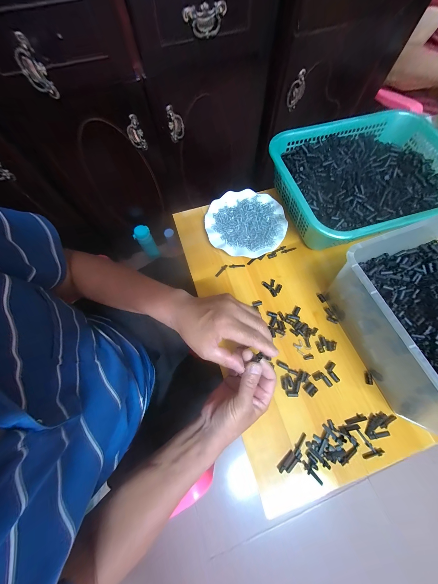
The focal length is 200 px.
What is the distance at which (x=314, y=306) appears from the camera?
414 mm

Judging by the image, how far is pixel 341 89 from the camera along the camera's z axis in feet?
1.959

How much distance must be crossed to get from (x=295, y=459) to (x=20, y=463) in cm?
34.8

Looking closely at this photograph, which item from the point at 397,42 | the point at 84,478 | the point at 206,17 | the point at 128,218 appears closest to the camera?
the point at 84,478

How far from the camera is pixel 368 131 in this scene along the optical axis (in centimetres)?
49.4

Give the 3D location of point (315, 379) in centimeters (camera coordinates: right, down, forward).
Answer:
(17.3, 15.7, 35.9)

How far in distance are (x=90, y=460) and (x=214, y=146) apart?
3.071 feet

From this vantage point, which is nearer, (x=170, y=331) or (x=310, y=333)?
(x=310, y=333)

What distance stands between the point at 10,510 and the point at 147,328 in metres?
0.319

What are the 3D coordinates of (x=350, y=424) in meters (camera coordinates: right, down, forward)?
(0.222, 0.223, 0.336)

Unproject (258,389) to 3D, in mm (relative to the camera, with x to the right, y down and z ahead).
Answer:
(59, 145, 296)

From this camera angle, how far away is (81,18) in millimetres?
364

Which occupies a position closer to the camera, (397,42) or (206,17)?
(206,17)

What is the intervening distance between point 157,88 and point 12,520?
2.463 ft

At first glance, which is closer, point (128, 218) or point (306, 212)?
point (306, 212)

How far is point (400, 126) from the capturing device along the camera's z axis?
48.8 cm

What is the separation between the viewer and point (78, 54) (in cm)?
39.3

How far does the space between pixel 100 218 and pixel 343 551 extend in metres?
1.781

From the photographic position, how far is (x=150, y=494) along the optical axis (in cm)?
26.4

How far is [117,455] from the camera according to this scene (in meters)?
0.317

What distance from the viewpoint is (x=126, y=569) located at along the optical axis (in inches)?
9.74

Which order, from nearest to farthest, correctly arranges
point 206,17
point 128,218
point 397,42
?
point 206,17, point 397,42, point 128,218

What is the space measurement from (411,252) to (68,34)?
0.759 meters
